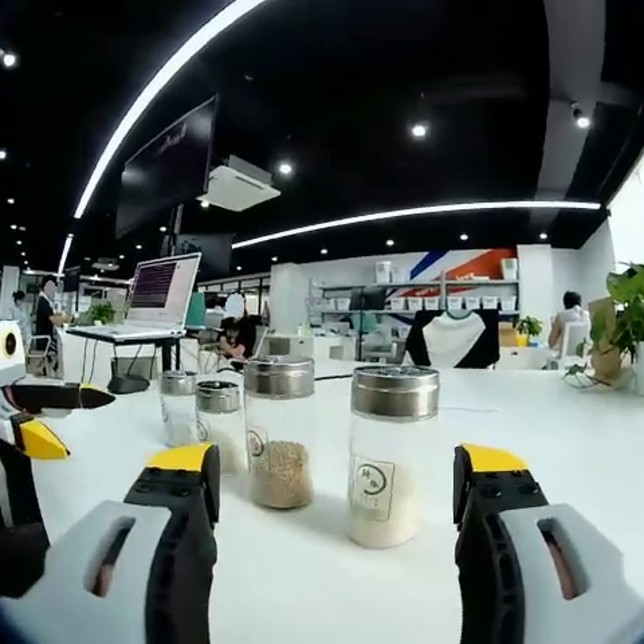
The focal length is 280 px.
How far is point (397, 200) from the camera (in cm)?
412.5
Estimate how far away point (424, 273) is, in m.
5.364
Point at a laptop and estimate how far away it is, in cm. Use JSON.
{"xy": [161, 289], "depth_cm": 78.2}
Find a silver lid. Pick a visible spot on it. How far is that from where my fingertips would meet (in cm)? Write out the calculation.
Where the fingertips would meet: at (360, 437), depth ≈ 12.8 cm
Silver lid: at (385, 392), depth ≈ 14.3 cm
Ahead = object depth − fingertip depth = 14.3 − 12.8 = 1.5 cm
Right of the fingertips ≈ 1.4 cm
Down from the fingertips ≈ -1.9 cm
Straight-line distance = √(ahead² + right² + down²) = √(1.5² + 1.4² + (-1.9)²) = 2.8 cm
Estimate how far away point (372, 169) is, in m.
3.340
